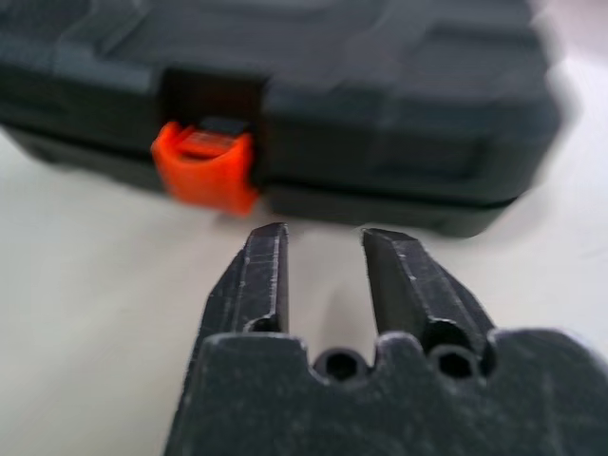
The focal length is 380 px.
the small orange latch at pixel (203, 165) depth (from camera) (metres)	0.12
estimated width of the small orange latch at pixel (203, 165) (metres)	0.03
